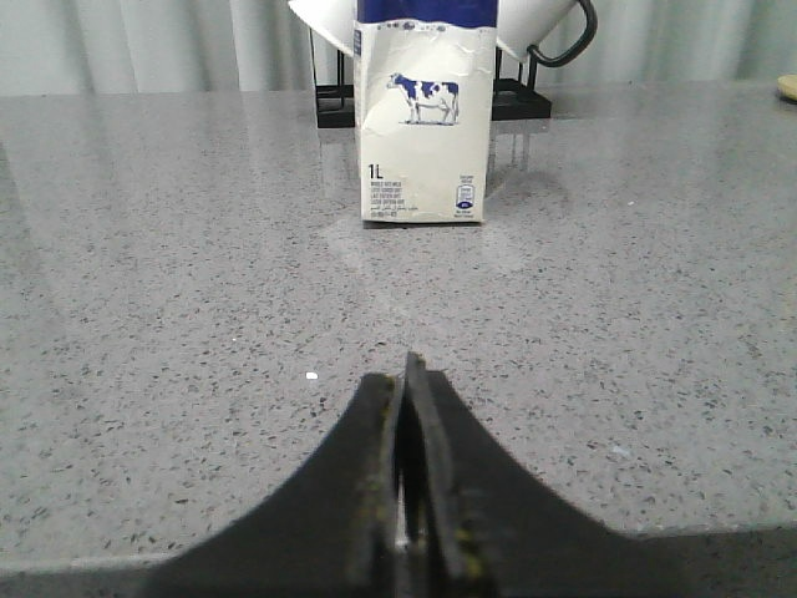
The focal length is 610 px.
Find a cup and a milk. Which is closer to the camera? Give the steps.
Cup: pixel (330, 24), depth ~ 50.1 cm
Milk: pixel (425, 52), depth ~ 31.6 cm
Depths: 31.6 < 50.1
Closer to the camera: milk
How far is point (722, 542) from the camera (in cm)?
17.3
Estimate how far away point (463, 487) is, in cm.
7.4
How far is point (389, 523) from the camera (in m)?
0.07
